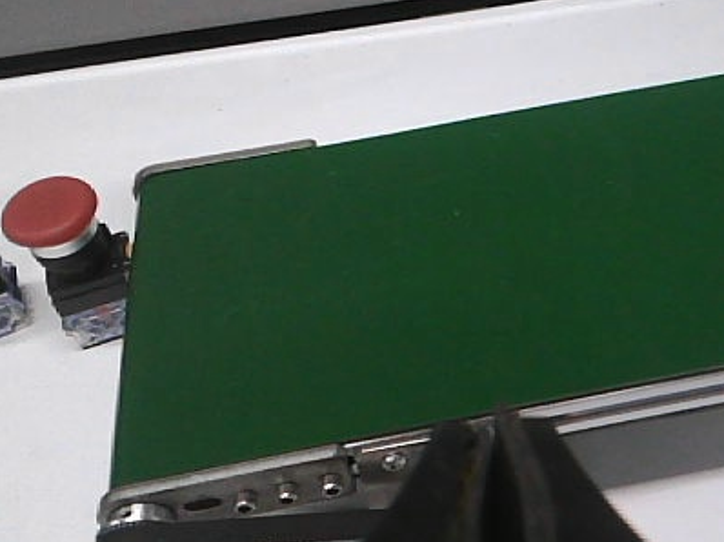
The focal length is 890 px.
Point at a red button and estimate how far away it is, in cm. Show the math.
Location: (46, 213)
Edges: (4, 211), (95, 211)
Size in the image = 95 - 4 = 91 px
True size ≈ 3.7 cm
Distance = focal length × true size / size in the image = 890 × 3.7 / 91 = 36.2 cm
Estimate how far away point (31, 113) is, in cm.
52.8
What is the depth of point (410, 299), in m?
0.33
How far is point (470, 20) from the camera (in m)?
0.56
